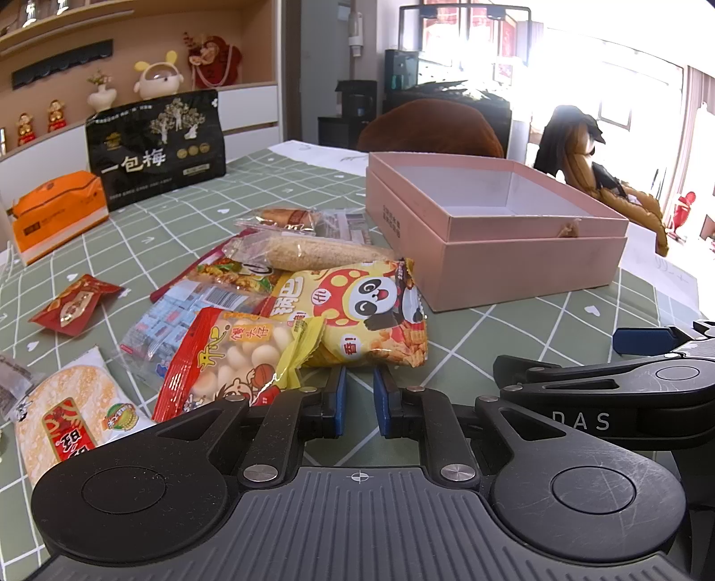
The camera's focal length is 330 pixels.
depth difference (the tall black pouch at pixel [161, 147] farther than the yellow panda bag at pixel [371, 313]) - 26 centimetres
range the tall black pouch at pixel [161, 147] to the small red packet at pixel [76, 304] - 35 centimetres
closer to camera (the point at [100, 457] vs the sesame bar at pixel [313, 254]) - the point at [100, 457]
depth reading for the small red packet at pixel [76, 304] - 19 centimetres
